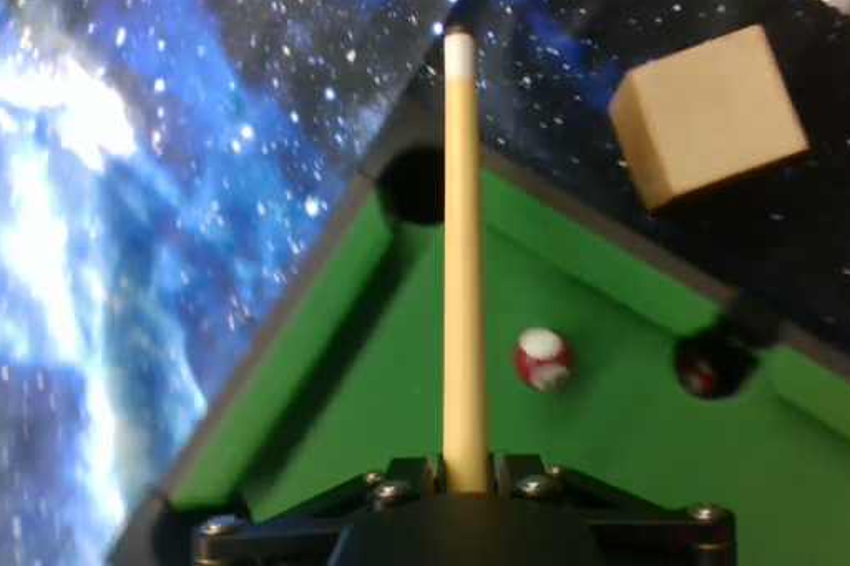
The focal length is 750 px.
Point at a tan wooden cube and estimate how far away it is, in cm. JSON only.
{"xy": [703, 117], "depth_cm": 31.4}
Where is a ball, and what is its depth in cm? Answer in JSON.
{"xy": [542, 349], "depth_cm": 29.5}
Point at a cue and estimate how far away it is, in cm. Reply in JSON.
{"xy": [464, 273], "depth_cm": 18.4}
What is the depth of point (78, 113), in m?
0.38
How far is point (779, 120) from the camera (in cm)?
31.3
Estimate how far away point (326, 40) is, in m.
0.38
